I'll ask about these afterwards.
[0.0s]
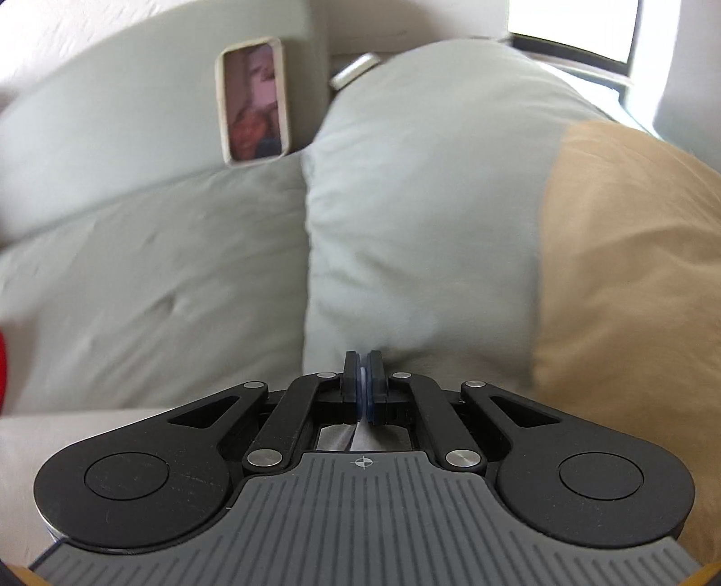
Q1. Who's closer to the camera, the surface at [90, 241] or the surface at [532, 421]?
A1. the surface at [532, 421]

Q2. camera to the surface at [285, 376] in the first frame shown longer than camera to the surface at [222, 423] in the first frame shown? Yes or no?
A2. yes

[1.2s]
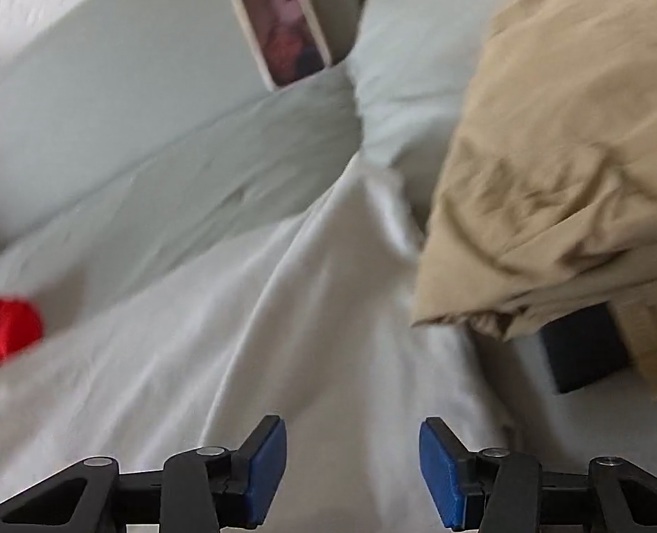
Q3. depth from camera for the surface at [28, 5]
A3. about 625 millimetres

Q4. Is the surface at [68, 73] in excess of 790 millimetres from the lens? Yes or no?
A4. no

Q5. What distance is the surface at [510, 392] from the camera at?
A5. about 183 millimetres

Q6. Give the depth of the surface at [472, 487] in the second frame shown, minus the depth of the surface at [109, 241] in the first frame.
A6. -216 millimetres

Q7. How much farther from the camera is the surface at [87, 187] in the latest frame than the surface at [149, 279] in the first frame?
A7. 443 millimetres

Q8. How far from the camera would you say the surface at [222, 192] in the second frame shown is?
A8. about 495 millimetres

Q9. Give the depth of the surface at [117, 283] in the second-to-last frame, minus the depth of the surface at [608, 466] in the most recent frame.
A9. 171 millimetres

